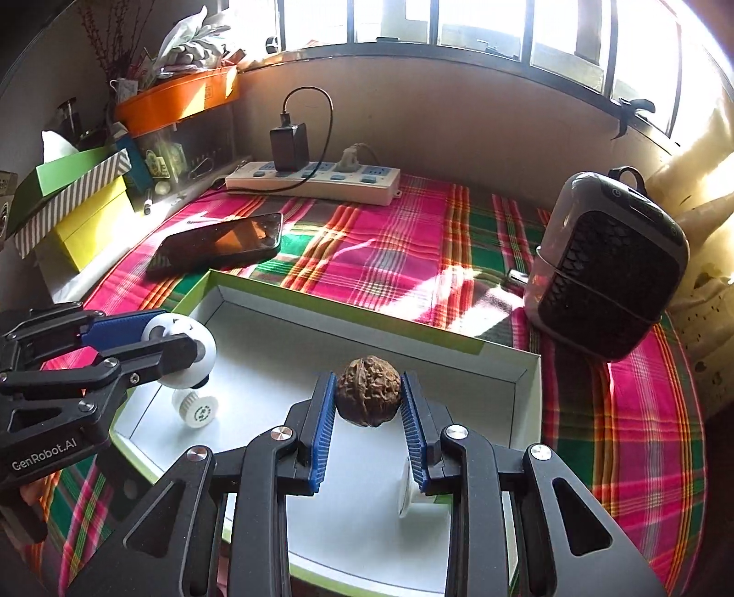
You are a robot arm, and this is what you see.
Prompt: What is the distance between the surface at (331, 120) and the surface at (353, 105), measured point to point? Answer in centimetres.
Response: 4.6 cm

Prompt: At what distance from the camera does the surface at (331, 120) appear? Answer in centimetres.
Response: 40.7 cm

Prompt: Based on this photo, what's the distance between the surface at (452, 466) and the surface at (518, 296)? Answer in centimetres.
Response: 20.2 cm

Prompt: Next: the surface at (433, 232) or the surface at (518, 296), which is closer to the camera?
Response: the surface at (518, 296)

Prompt: How much more remote from the camera is the surface at (353, 105) than the surface at (452, 466)? Answer in centimetres.
Response: 31.7 cm

Prompt: Pick the farther one: the surface at (204, 130) or the surface at (453, 233).
Response: the surface at (204, 130)

Prompt: Any idea how far the surface at (433, 232) is from the surface at (204, 130)? Answer in centimetres.
Response: 46.4 cm

